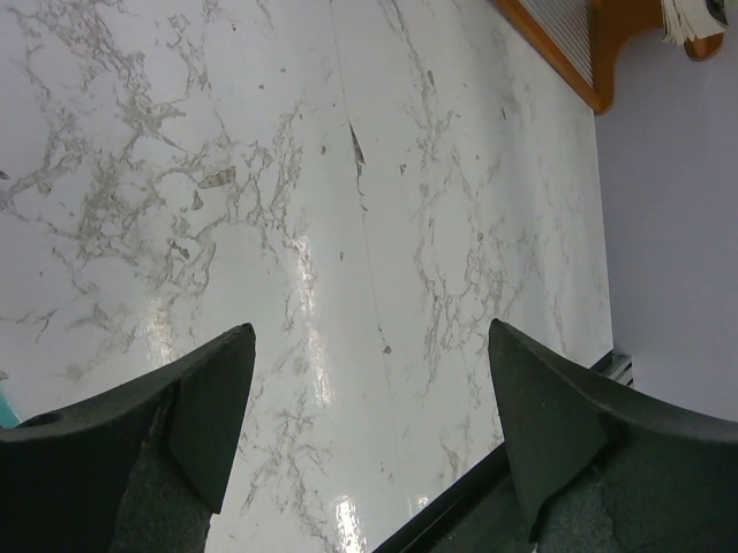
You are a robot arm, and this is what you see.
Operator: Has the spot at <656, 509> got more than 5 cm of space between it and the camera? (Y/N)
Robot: Y
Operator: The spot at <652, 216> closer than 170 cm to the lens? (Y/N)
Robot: Y
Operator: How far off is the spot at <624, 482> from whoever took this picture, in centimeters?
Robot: 6.9 cm
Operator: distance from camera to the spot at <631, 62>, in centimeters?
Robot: 68.5 cm
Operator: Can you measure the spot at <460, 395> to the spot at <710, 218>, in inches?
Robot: 20.3 in
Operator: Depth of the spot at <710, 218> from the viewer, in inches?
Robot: 26.2 in
